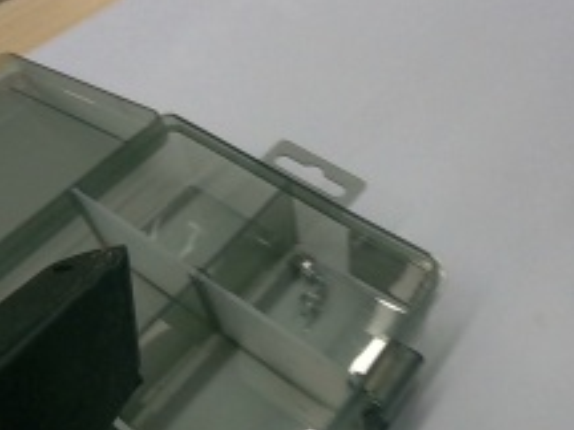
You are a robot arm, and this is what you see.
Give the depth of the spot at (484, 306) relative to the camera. 21.6 centimeters
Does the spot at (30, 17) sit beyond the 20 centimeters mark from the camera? Yes
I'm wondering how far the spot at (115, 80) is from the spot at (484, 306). 22.4 centimeters
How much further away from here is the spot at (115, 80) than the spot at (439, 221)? 7.7 centimeters
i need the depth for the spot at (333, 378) 17.3 centimeters
